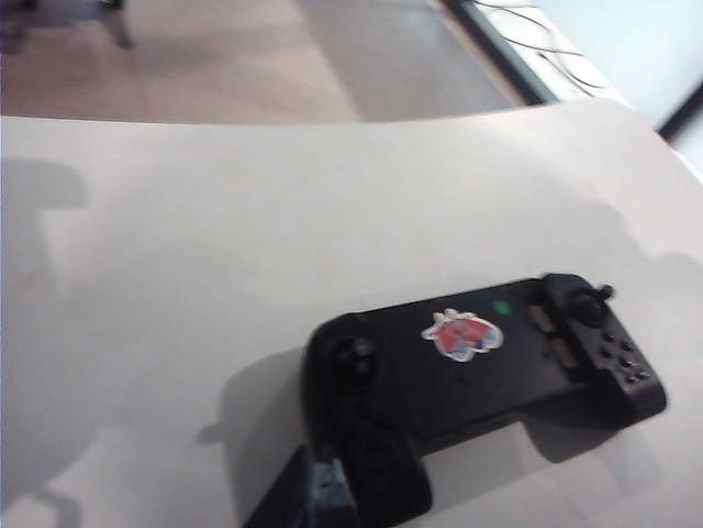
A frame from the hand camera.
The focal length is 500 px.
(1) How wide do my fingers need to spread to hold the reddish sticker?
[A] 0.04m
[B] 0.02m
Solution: A
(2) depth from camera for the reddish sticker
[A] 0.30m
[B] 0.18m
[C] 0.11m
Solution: A
